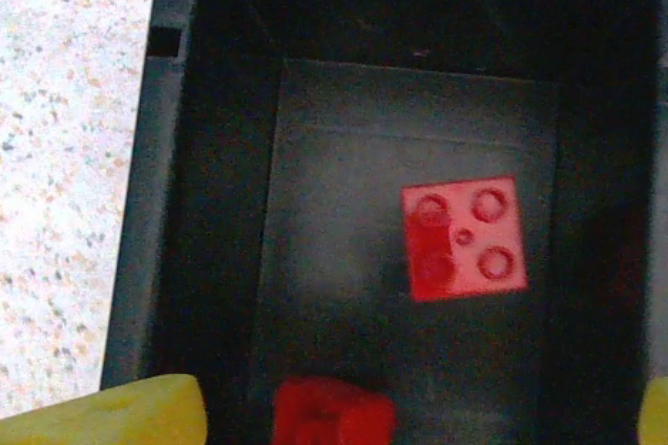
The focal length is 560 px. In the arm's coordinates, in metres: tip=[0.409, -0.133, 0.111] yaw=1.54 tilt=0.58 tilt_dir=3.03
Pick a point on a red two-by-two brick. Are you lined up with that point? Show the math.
Red two-by-two brick: at (332, 424)
Where the gripper would land: (406, 334)
Error right in the image ≈ -0.020 m
Error up in the image ≈ -0.020 m
Image right, in the arm's axes = (cos(yaw), sin(yaw)) = (cos(1.54), sin(1.54)) = (0.031, 1.000)
Image up, in the arm's axes = (-sin(yaw), cos(yaw)) = (-1.000, 0.031)
Move = error right × image right + error up × image up = -0.020 × (0.031, 1.000) + (-0.020) × (-1.000, 0.031) = (0.019, -0.021) m
Goal = tip + move = (0.409, -0.133) + (0.019, -0.021) = (0.428, -0.154) m
Length of the move = √(0.019² + (-0.021)²) = 0.028 m
Lined up (within 0.02 m)? 0.028 ≥ 0.02, so no
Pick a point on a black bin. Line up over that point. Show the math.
Black bin: at (345, 57)
Where the gripper would land: (406, 334)
Error right in the image ≈ -0.022 m
Error up in the image ≈ 0.092 m
Image right, in the arm's axes = (cos(yaw), sin(yaw)) = (cos(1.54), sin(1.54)) = (0.031, 1.000)
Image up, in the arm's axes = (-sin(yaw), cos(yaw)) = (-1.000, 0.031)
Move = error right × image right + error up × image up = -0.022 × (0.031, 1.000) + 0.092 × (-1.000, 0.031) = (-0.093, -0.019) m
Goal = tip + move = (0.409, -0.133) + (-0.093, -0.019) = (0.316, -0.152) m
Length of the move = √((-0.093)² + (-0.019)²) = 0.095 m
Lined up before moving (within 0.02 m)? 0.095 ≥ 0.02, so no
